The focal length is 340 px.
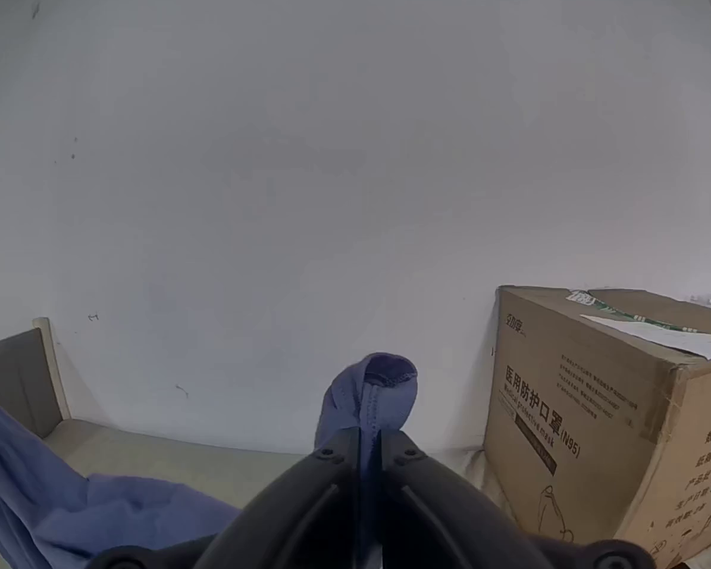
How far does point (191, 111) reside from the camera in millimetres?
824

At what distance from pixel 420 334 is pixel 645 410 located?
0.620 m

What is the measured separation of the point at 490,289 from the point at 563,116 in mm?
562

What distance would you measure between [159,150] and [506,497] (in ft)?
4.370

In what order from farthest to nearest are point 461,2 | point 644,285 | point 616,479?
point 644,285 → point 461,2 → point 616,479

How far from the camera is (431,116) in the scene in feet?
2.654

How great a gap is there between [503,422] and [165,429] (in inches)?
41.03

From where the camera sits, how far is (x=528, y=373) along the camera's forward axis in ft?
2.198

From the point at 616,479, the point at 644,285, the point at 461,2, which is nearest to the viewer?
the point at 616,479

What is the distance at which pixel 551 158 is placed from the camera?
808 mm

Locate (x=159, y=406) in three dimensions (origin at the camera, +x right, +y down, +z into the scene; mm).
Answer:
(-643, 393, 943)

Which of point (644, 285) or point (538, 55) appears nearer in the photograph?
point (538, 55)

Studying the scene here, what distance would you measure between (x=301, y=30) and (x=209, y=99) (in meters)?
0.326

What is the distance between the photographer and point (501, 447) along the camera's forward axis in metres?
0.771

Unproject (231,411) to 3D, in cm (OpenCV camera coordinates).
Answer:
(-37.6, 38.1, 93.6)

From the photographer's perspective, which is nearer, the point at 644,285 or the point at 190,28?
the point at 190,28

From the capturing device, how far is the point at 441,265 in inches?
34.03

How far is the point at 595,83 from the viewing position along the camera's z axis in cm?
75.8

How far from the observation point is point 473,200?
32.96 inches

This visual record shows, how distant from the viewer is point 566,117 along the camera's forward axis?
78.5 cm

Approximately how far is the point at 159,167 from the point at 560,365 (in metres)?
1.108

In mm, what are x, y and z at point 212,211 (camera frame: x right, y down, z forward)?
(-389, -199, 861)
